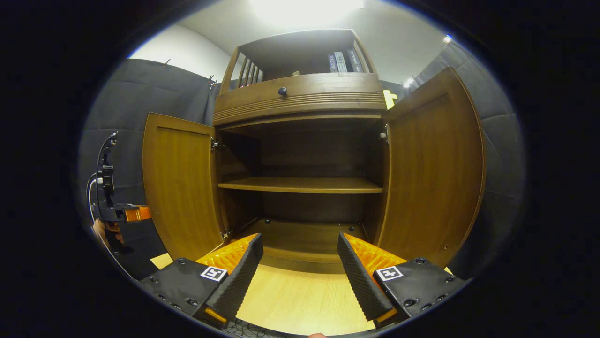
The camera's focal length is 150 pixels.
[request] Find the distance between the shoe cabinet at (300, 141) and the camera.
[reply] 0.693 m
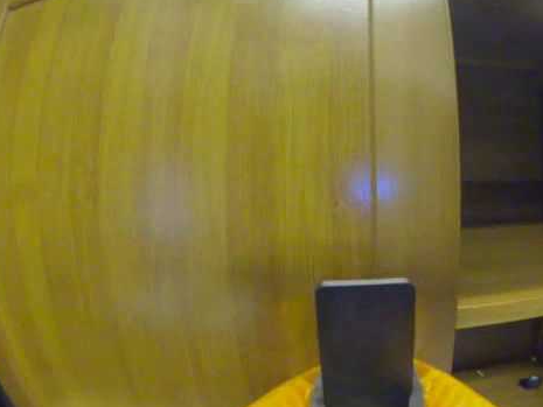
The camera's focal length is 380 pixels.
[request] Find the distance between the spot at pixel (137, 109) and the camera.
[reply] 0.148 m
